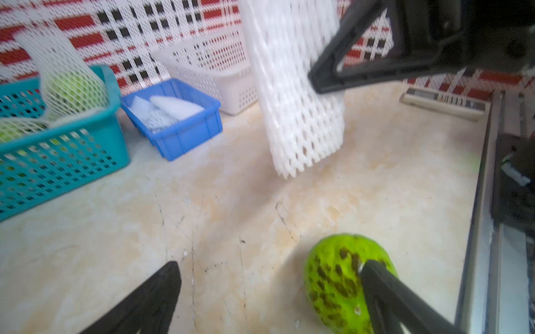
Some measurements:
Operator: Given the gripper's current pointing direction, how far ahead of the fingertips is the green custard apple near (340, 253)? Measure in inches.
Robot: 1.4 inches
Operator: How far to the left or right of where the gripper is pointing is the blue bin near (194, 130)? Measure in inches.
Robot: 5.4 inches to the left
Operator: Is the green custard apple near (340, 253) left or right of the gripper, and by how much? Measure in inches.
Robot: 2.1 inches to the right
